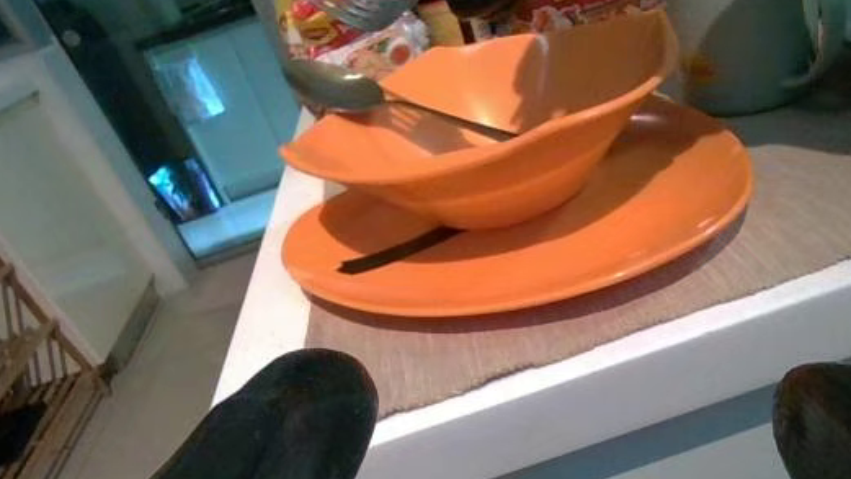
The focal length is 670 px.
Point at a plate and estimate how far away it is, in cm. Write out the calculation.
Location: (670, 185)
Edge pixels: (306, 290), (746, 155)
Size in the image = sqrt((746 - 306)^2 + (290 - 155)^2) = 460 px
Real size ≈ 20.5 cm
Depth = focal length * real size / size in the image = 670 * 20.5 / 460 = 29.9 cm
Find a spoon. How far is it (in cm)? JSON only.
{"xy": [330, 87], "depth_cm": 35.9}
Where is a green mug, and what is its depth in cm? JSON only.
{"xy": [755, 40], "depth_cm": 34.6}
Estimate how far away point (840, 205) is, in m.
0.272
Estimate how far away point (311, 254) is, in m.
0.329
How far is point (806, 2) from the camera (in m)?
0.333
